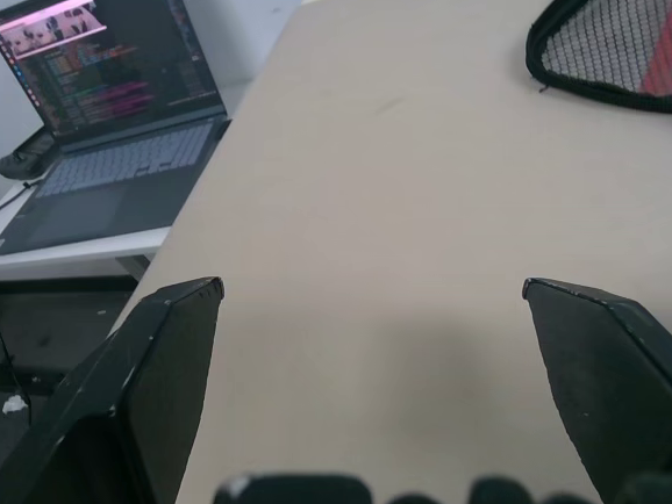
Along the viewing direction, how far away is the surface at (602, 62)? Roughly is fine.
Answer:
Approx. 25 centimetres.
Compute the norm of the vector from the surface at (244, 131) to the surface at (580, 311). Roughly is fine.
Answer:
Approx. 31 centimetres.
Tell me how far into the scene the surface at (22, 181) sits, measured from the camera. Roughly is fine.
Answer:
Approx. 91 centimetres.
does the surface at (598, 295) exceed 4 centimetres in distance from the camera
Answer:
Yes.
